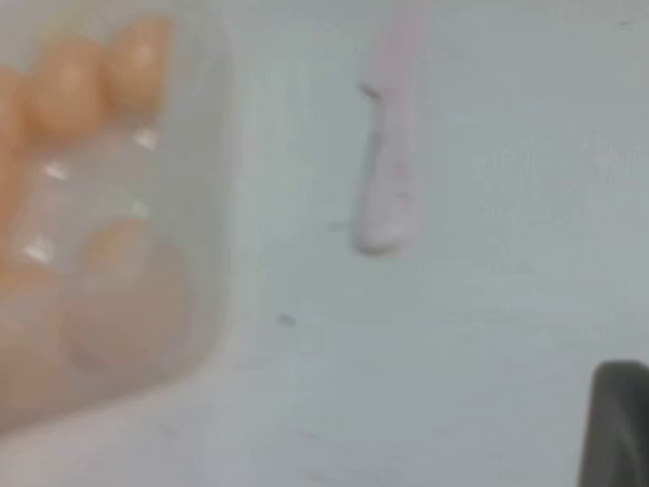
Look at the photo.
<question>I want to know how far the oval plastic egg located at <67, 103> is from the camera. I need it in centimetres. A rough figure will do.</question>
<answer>~49cm</answer>
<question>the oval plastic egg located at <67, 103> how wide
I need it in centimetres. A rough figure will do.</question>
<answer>~4cm</answer>
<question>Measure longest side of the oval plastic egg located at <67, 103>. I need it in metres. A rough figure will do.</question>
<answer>~0.05m</answer>
